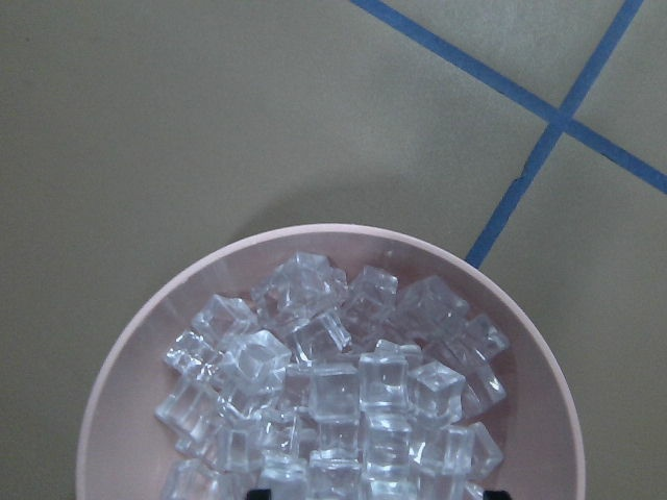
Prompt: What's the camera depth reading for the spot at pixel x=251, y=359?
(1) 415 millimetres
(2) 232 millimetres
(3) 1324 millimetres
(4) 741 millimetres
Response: (2)

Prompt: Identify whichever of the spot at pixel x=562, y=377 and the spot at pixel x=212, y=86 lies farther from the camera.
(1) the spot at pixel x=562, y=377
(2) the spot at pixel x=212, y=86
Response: (2)

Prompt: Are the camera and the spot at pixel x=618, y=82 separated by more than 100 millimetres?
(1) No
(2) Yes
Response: (2)

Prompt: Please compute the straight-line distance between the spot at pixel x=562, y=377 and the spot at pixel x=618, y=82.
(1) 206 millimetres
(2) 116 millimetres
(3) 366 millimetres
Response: (1)

